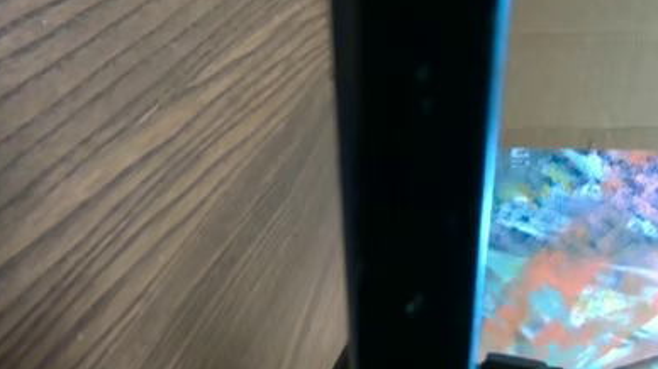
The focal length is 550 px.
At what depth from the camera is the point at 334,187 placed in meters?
0.380

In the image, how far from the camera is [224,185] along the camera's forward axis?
0.252m

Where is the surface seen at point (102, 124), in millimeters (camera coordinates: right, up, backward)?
(-70, 19, -184)

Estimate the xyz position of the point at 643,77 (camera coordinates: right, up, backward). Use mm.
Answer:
(474, 163, -765)

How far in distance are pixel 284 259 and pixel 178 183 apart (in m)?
0.104

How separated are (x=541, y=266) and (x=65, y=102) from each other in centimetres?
99.7

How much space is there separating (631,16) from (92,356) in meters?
0.799

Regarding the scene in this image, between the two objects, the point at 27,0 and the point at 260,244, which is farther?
the point at 260,244

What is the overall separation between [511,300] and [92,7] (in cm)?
105.1

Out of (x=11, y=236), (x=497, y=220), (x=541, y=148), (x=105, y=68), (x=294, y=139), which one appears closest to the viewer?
(x=11, y=236)

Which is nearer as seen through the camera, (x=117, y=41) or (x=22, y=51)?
(x=22, y=51)

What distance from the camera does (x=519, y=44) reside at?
79.9 cm

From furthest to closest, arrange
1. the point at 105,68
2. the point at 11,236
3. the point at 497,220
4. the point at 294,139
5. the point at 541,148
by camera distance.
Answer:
the point at 497,220
the point at 541,148
the point at 294,139
the point at 105,68
the point at 11,236

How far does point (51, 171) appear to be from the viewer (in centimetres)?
16.7

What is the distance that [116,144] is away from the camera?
0.624ft

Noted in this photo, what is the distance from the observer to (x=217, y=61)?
0.793 ft

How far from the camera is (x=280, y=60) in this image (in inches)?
11.66

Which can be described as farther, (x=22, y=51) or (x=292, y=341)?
(x=292, y=341)

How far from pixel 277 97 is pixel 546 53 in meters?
0.632

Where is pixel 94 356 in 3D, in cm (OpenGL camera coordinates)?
(-7.1, -5.3, -18.5)

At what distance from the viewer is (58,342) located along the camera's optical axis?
17.2cm

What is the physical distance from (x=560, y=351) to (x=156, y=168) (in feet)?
3.675

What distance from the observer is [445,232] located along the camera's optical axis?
0.167 ft
